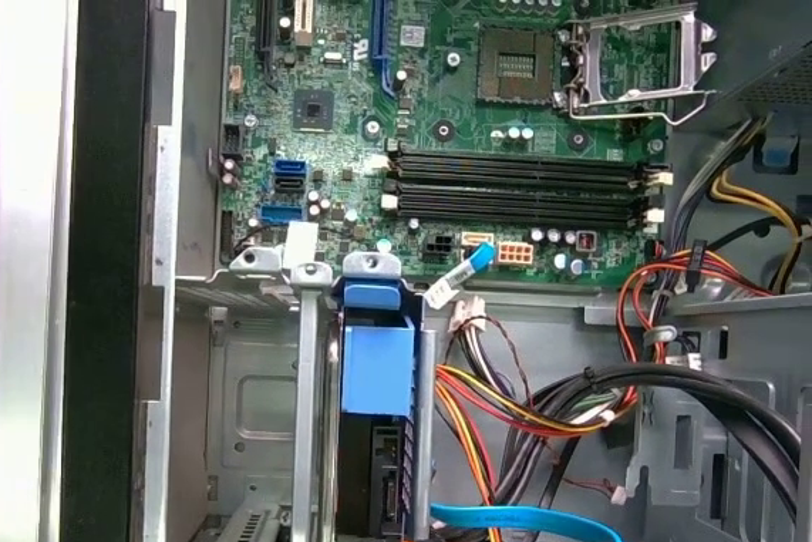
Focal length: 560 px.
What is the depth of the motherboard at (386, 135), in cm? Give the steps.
Real size ≈ 24.5 cm
Endpoints: (224, 131), (665, 144)
Apparent size = √((665 - 224)² + (144 - 131)²) = 441 px
Distance from the camera = focal length × real size / apparent size = 560 × 24.5 / 441 = 31.1 cm
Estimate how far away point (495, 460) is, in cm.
32.3
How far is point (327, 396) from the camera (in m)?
0.18
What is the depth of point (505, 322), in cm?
32.5
